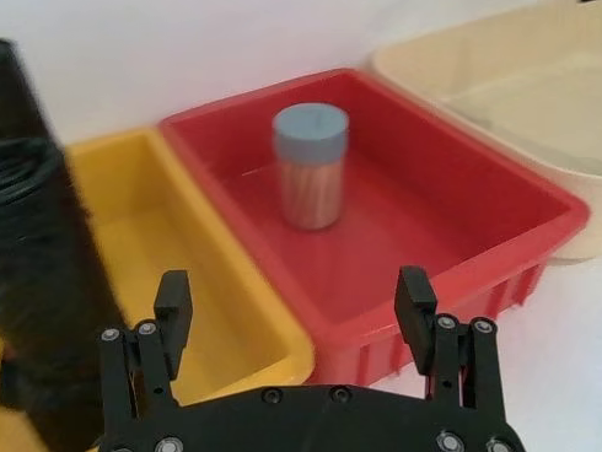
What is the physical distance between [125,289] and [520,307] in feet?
0.87

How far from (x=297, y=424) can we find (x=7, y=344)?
0.13 meters

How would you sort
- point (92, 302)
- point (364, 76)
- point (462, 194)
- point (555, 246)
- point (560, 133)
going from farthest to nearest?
point (560, 133)
point (364, 76)
point (462, 194)
point (555, 246)
point (92, 302)

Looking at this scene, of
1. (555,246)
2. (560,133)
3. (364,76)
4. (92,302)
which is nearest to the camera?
(92,302)

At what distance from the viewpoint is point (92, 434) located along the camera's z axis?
0.21 metres

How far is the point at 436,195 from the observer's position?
37.8 centimetres

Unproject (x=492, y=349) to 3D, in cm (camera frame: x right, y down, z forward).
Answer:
(5.6, 3.6, 14.2)

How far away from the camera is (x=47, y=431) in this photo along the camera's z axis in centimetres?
20.6

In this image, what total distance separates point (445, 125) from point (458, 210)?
0.06m

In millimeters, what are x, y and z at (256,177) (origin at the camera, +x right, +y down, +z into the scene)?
(-40, -43, 433)

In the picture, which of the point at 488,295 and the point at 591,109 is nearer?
the point at 488,295

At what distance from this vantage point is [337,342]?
22.0cm

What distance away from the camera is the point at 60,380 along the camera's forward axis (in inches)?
7.59

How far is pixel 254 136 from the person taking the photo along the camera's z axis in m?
0.42

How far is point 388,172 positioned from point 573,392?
0.22m

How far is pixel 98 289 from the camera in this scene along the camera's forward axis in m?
0.19

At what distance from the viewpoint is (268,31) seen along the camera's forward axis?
390mm

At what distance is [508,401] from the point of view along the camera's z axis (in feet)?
0.89

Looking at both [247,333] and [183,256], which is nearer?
[247,333]

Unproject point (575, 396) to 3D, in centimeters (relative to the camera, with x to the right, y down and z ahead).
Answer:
(15.3, 9.5, 27.2)

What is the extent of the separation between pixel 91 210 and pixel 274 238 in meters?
0.14

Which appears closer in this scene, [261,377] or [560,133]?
[261,377]

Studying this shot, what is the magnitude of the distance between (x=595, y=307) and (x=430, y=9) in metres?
0.30
